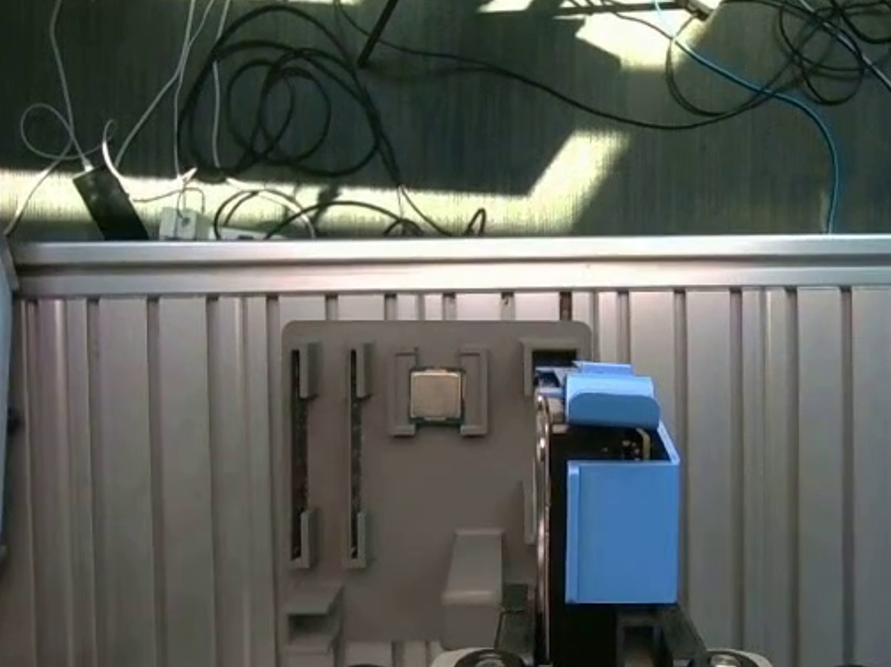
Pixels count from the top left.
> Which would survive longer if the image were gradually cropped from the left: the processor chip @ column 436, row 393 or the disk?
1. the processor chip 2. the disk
2
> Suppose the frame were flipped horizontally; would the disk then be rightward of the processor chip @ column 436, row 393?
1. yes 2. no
2
